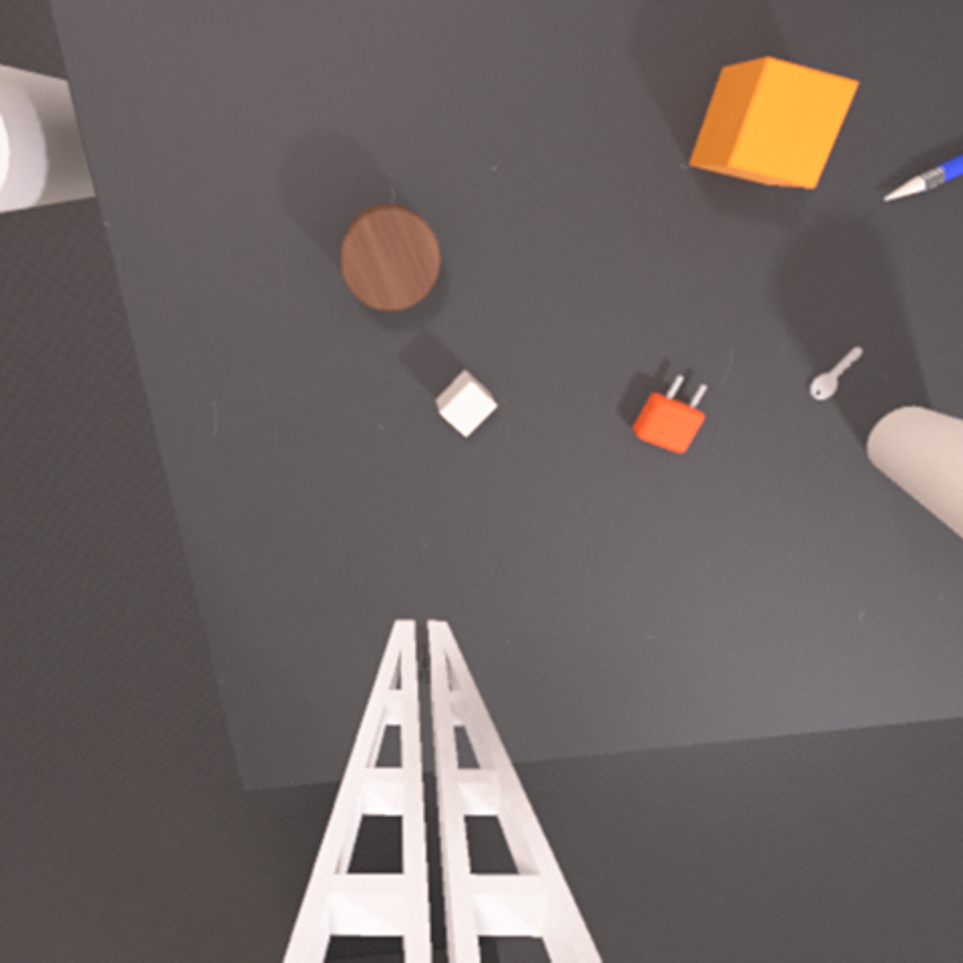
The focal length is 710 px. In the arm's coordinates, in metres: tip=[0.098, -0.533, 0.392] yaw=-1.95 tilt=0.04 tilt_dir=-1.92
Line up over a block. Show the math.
Block: at (466, 402)
Spot straight below the gripper: (384, 338)
Error right in the picture ≈ 0.054 m
Error up in the picture ≈ -0.036 m
Picture right, in the arm's axes = (cos(yaw), sin(yaw)) = (cos(-1.95), sin(-1.95)) = (-0.370, -0.929)
Picture up, in the arm's axes = (-sin(yaw), cos(yaw)) = (0.929, -0.370)
Move = error right × picture right + error up × picture up = 0.054 × (-0.370, -0.929) + (-0.036) × (0.929, -0.370) = (-0.053, -0.037) m
Target = tip + move = (0.098, -0.533) + (-0.053, -0.037) = (0.045, -0.570) m
Length of the move = √((-0.053)² + (-0.037)²) = 0.065 m
Lined up before moving (within 0.02 m)? 0.065 ≥ 0.02, so no
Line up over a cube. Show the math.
Cube: at (773, 123)
Spot straight below the gripper: (384, 338)
Error right in the picture ≈ 0.209 m
Error up in the picture ≈ 0.134 m
Picture right, in the arm's axes = (cos(yaw), sin(yaw)) = (cos(-1.95), sin(-1.95)) = (-0.370, -0.929)
Picture up, in the arm's axes = (-sin(yaw), cos(yaw)) = (0.929, -0.370)
Move = error right × picture right + error up × picture up = 0.209 × (-0.370, -0.929) + 0.134 × (0.929, -0.370) = (0.047, -0.244) m
Target = tip + move = (0.098, -0.533) + (0.047, -0.244) = (0.145, -0.777) m
Length of the move = √(0.047² + (-0.244)²) = 0.248 m
Lined up before moving (within 0.02 m)? 0.248 ≥ 0.02, so no
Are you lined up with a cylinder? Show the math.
Cylinder: at (390, 257)
Spot straight below the gripper: (384, 338)
Error right in the picture ≈ 0.002 m
Error up in the picture ≈ 0.058 m
Picture right, in the arm's axes = (cos(yaw), sin(yaw)) = (cos(-1.95), sin(-1.95)) = (-0.370, -0.929)
Picture up, in the arm's axes = (-sin(yaw), cos(yaw)) = (0.929, -0.370)
Move = error right × picture right + error up × picture up = 0.002 × (-0.370, -0.929) + 0.058 × (0.929, -0.370) = (0.053, -0.023) m
Target = tip + move = (0.098, -0.533) + (0.053, -0.023) = (0.151, -0.556) m
Length of the move = √(0.053² + (-0.023)²) = 0.058 m
Lined up (within 0.02 m)? 0.058 ≥ 0.02, so no
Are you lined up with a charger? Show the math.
Charger: at (669, 420)
Spot straight below the gripper: (384, 338)
Error right in the picture ≈ 0.200 m
Error up in the picture ≈ -0.052 m
Picture right, in the arm's axes = (cos(yaw), sin(yaw)) = (cos(-1.95), sin(-1.95)) = (-0.370, -0.929)
Picture up, in the arm's axes = (-sin(yaw), cos(yaw)) = (0.929, -0.370)
Move = error right × picture right + error up × picture up = 0.200 × (-0.370, -0.929) + (-0.052) × (0.929, -0.370) = (-0.122, -0.167) m
Target = tip + move = (0.098, -0.533) + (-0.122, -0.167) = (-0.024, -0.700) m
Length of the move = √((-0.122)² + (-0.167)²) = 0.207 m
Lined up (within 0.02 m)? 0.207 ≥ 0.02, so no
